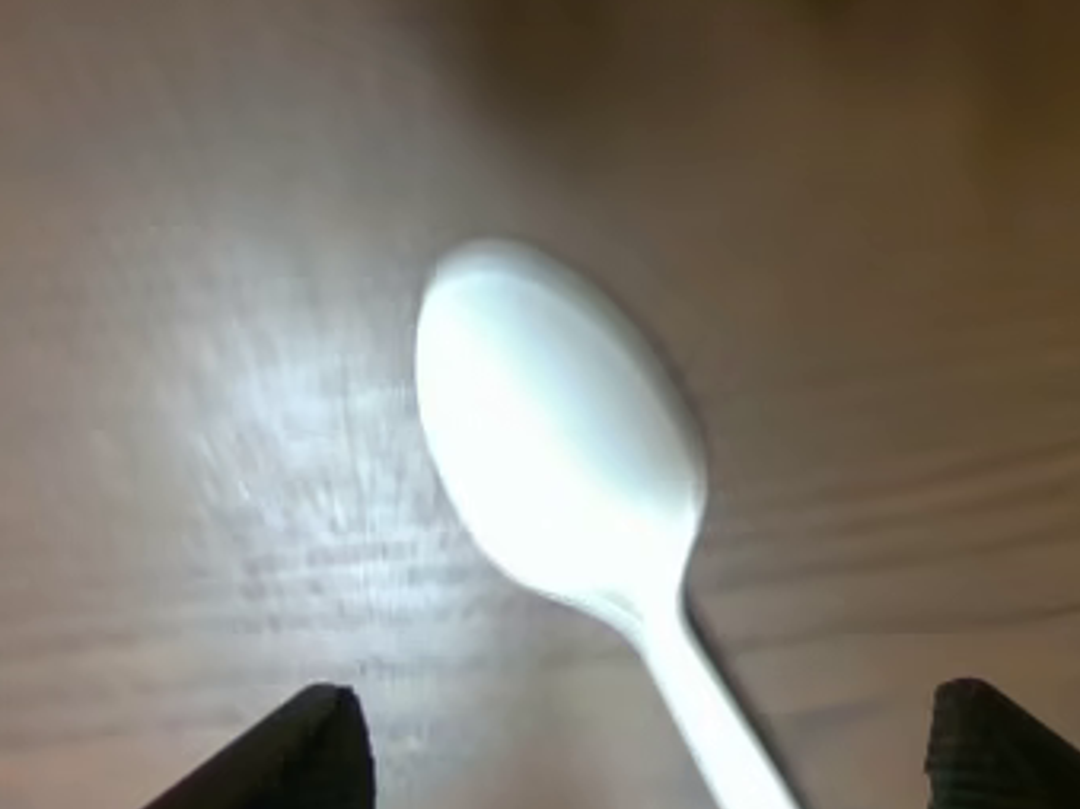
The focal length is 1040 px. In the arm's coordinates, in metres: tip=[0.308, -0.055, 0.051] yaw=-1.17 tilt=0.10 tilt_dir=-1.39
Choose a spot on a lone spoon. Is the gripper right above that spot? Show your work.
Lone spoon: at (562, 441)
Where the gripper would land: (587, 411)
Gap right in the image ≈ -0.003 m
Gap up in the image ≈ -0.005 m
Image right, in the arm's axes = (cos(yaw), sin(yaw)) = (cos(-1.17), sin(-1.17)) = (0.390, -0.921)
Image up, in the arm's axes = (-sin(yaw), cos(yaw)) = (0.921, 0.390)
Move = gap right · image right + gap up · image up = -0.003 · (0.390, -0.921) + (-0.005) · (0.921, 0.390) = (-0.006, 0.001) m
New position = tip + move = (0.308, -0.055) + (-0.006, 0.001) = (0.302, -0.054) m
Distance to move = √((-0.006)² + 0.001²) = 0.006 m
Lined up (within 0.02 m)? 0.006 < 0.02, so yes
